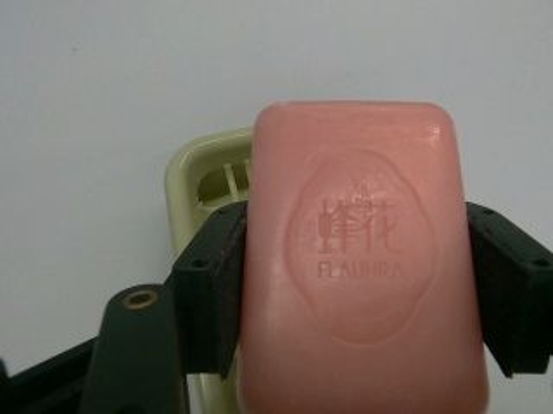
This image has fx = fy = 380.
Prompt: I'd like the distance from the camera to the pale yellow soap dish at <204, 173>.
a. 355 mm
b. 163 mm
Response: b.

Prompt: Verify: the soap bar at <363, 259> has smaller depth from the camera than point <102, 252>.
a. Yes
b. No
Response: a.

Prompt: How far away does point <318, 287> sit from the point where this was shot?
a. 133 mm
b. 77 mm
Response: b.

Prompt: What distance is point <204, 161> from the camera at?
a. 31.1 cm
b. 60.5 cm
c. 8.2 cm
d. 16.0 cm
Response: d.

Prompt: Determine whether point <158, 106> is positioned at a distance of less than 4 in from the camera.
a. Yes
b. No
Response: b.

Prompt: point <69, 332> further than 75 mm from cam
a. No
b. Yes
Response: b.

